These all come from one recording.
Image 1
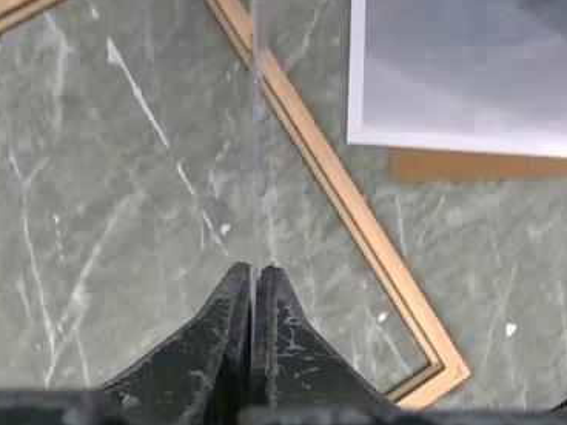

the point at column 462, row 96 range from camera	54.6 centimetres
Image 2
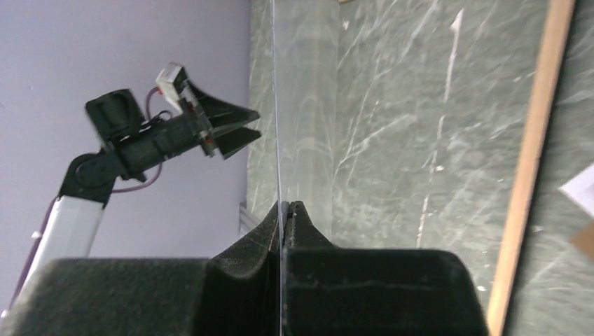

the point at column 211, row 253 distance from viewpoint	83.0 centimetres
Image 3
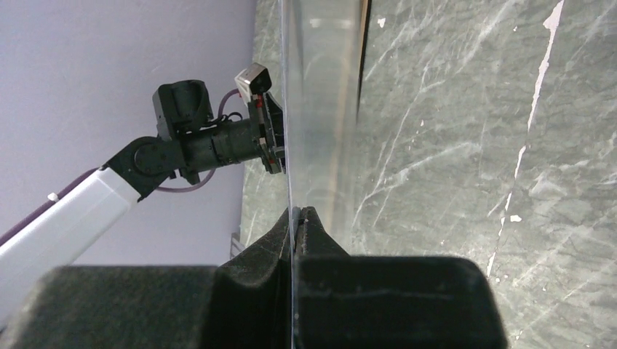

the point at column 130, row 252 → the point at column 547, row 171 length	65.1 centimetres
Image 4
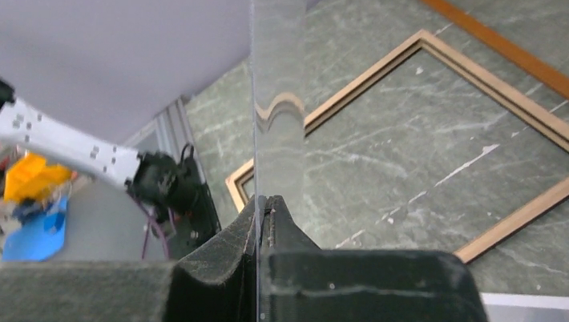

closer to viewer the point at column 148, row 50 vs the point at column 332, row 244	the point at column 332, row 244
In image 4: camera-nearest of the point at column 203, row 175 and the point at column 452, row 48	the point at column 452, row 48
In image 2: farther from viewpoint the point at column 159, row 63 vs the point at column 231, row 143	the point at column 159, row 63
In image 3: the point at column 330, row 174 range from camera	43.3 centimetres
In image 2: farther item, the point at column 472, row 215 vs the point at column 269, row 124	the point at column 269, row 124
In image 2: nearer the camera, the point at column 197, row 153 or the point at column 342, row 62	the point at column 342, row 62
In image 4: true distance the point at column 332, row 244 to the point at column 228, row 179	23.4 centimetres
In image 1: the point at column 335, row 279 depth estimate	52.8 centimetres
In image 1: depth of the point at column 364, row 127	53.7 centimetres
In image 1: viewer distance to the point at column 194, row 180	52.3 centimetres
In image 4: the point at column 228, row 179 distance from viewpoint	64.3 centimetres
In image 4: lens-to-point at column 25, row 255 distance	86.9 centimetres
